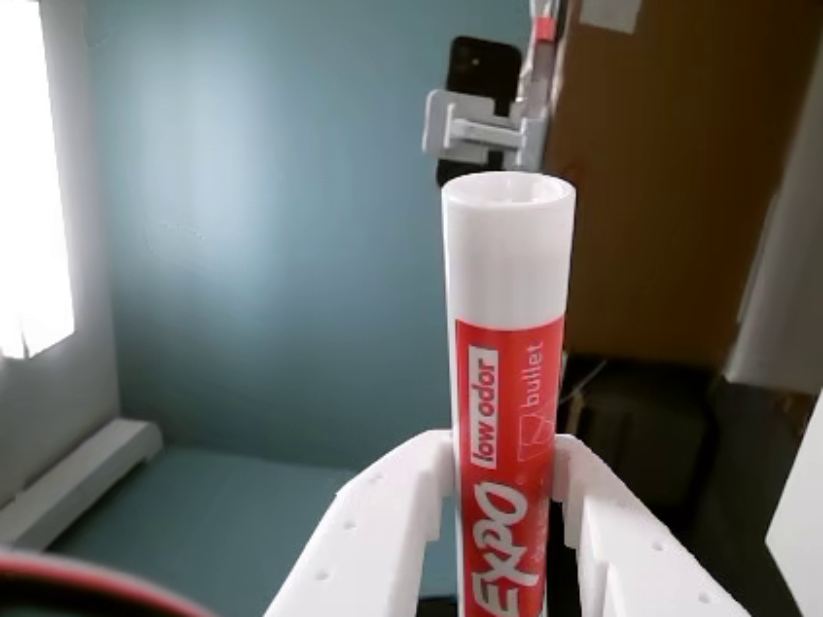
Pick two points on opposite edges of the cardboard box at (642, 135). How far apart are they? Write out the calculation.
Physical span ≈ 23.8 cm
Endpoints: (554, 122), (785, 156)
Span in the image = √((785 − 554)² + (156 − 122)²) = 233 px
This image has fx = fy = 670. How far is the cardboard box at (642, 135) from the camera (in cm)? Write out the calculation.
Depth = focal length × physical span ÷ span in the image = 670 × 23.8 ÷ 233 = 68.4 cm
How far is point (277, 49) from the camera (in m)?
3.086
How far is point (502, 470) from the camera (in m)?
0.132
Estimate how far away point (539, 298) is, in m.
0.116
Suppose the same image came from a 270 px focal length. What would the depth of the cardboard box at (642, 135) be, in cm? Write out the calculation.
Depth = focal length × physical span ÷ span in the image = 270 × 23.8 ÷ 233 = 27.6 cm
